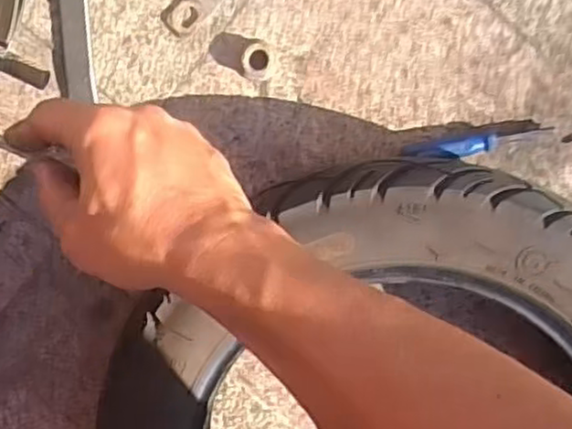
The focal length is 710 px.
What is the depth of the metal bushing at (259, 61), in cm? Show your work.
Edges: (257, 39), (257, 82)
True size ~ 2.8 cm
Size in the image = 82 - 39 = 43 px
Distance from the camera = focal length * true size / size in the image = 710 * 2.8 / 43 = 46.2 cm
